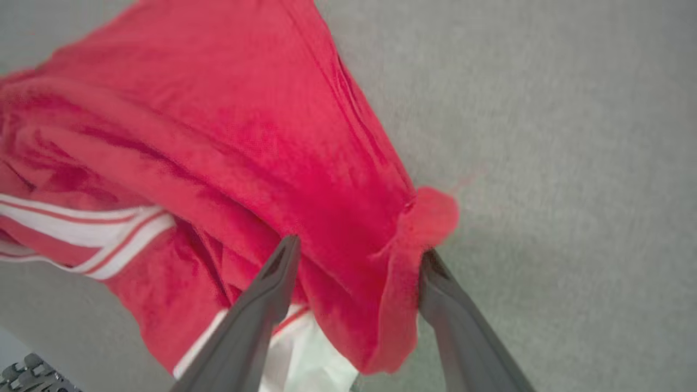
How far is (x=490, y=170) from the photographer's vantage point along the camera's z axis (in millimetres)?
176

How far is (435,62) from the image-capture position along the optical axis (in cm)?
19.7

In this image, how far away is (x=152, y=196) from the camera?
0.498 ft

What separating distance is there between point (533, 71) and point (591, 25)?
0.07 metres

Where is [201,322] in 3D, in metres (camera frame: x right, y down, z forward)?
(-0.085, 0.074, 0.154)

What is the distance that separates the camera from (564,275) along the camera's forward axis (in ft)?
0.52

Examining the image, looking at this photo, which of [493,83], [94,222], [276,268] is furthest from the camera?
[493,83]

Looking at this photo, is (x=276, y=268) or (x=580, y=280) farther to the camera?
(x=580, y=280)

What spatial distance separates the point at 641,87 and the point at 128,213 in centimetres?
36.0

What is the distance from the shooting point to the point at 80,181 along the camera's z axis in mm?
169

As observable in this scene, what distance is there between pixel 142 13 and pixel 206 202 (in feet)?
0.53

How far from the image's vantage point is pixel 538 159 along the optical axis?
0.577 ft

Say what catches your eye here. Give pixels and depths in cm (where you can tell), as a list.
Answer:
- grey upholstered cushion (572, 136): 17.9 cm
- loose red hem (403, 262)

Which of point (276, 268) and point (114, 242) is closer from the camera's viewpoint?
point (276, 268)

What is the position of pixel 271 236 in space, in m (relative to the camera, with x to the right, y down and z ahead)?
(-0.044, 0.024, 0.158)

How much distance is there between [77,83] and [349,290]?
0.22 metres

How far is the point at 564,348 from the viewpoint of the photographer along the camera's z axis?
0.15 metres

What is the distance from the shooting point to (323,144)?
17.0 centimetres
